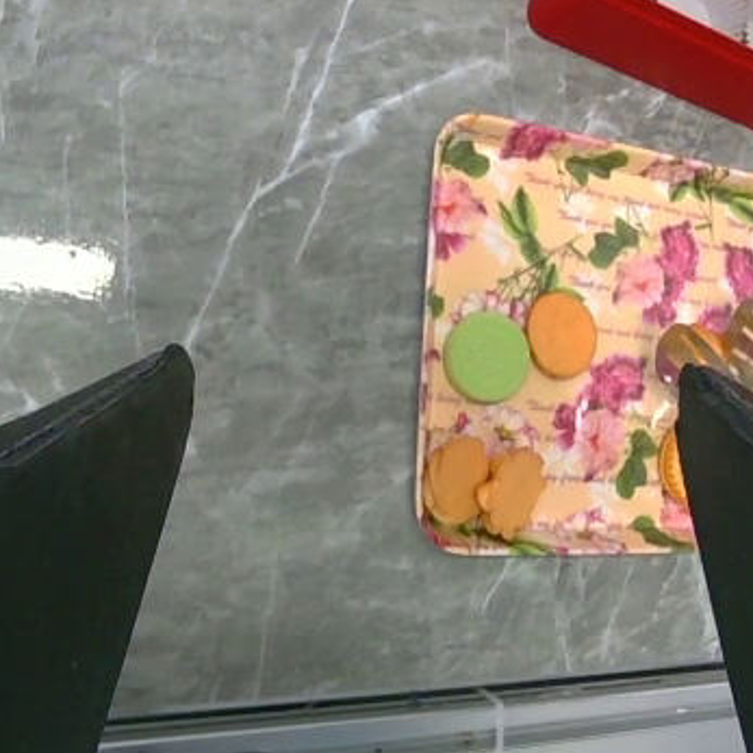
Comparing the red box at <586, 11> with the golden cookie at <563, 335>, the object farther away from the gripper's fingertips is the red box.
Of the two objects the floral tray at <665, 239> and the green cookie at <485, 348>, the closer one to the fingertips is the green cookie.
